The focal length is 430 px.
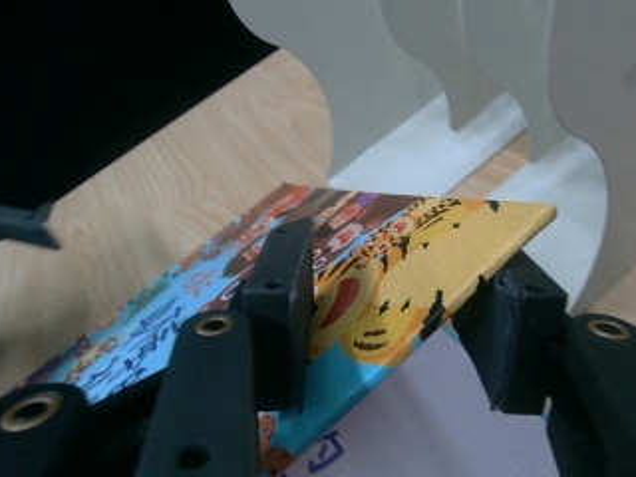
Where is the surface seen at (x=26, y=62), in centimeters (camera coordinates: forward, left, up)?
(82.9, 54.1, 32.8)

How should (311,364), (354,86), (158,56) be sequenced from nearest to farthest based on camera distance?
(311,364) → (354,86) → (158,56)

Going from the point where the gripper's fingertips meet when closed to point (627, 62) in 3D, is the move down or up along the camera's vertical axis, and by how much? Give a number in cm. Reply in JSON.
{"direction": "up", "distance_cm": 5.2}

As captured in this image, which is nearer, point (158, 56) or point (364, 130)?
point (364, 130)

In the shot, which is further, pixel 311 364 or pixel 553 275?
pixel 553 275

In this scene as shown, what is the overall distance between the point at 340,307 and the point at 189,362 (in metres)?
0.047

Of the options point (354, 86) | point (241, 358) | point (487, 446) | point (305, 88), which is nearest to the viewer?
point (241, 358)

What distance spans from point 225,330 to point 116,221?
0.400 m

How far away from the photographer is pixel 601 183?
223 mm

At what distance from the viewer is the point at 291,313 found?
2.90 inches

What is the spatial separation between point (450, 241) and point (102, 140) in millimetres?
995

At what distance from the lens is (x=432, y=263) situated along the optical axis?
0.094 metres

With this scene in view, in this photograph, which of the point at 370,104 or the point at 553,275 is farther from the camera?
the point at 370,104

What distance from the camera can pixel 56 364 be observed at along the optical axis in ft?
0.953

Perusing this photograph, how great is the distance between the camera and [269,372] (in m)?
0.077

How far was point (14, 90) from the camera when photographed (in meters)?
0.833

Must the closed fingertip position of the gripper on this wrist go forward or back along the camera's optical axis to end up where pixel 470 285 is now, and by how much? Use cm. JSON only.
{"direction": "back", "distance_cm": 3.0}

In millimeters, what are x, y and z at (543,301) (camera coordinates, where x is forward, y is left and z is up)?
(71, -38, -11)

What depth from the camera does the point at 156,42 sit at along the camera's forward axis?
95.7cm

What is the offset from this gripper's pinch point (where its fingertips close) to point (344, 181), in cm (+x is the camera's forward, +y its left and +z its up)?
(20.4, -0.5, 4.8)

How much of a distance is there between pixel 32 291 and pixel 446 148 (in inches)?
14.97

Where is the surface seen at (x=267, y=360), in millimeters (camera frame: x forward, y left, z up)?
(76, 9, -21)

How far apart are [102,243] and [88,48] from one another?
0.657 metres

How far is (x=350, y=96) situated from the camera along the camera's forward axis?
302 millimetres

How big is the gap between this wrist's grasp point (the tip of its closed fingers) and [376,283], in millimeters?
10

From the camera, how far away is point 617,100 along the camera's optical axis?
113mm

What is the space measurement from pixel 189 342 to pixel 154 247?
32.2cm
